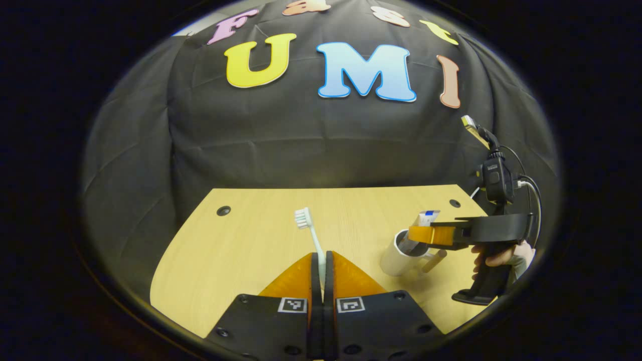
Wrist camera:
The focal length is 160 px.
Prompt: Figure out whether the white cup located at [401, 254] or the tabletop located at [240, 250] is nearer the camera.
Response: the white cup

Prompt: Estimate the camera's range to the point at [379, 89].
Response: around 51.6 centimeters

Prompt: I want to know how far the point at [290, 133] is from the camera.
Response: around 62.6 centimeters

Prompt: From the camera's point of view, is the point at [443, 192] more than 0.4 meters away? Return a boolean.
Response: true

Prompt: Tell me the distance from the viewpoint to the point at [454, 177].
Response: around 73.8 centimeters

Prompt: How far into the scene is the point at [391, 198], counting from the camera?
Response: around 60.0 centimeters

